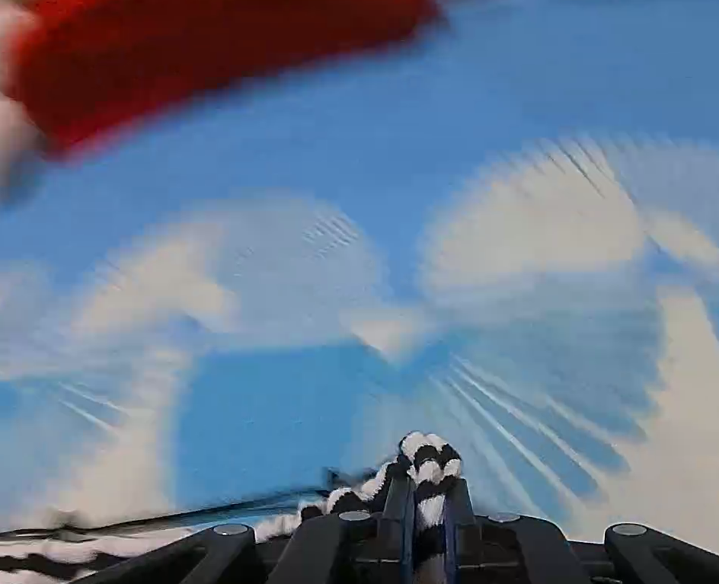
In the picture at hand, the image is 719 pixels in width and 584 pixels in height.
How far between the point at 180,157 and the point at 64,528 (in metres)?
0.463

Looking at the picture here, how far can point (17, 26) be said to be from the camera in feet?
2.438

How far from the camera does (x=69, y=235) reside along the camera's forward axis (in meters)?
0.584

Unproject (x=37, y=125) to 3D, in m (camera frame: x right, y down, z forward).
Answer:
(-0.525, -0.281, 0.794)

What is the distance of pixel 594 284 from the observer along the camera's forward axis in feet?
1.016

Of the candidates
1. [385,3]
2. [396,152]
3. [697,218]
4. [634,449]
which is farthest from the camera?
[385,3]

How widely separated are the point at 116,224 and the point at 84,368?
0.704 ft

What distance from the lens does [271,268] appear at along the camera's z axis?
16.17 inches

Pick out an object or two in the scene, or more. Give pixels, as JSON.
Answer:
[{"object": "striped garment", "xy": [428, 463]}]

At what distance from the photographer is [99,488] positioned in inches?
11.68

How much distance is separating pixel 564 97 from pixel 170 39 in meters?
0.517

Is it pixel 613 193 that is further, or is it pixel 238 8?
pixel 238 8

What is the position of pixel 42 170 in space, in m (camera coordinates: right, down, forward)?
(-0.533, -0.214, 0.838)

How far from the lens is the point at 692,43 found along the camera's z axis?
55.3 cm

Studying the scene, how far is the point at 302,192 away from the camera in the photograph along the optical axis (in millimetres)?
482

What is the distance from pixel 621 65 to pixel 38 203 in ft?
2.483

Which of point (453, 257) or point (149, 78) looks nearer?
point (453, 257)

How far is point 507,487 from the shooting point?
0.762 feet
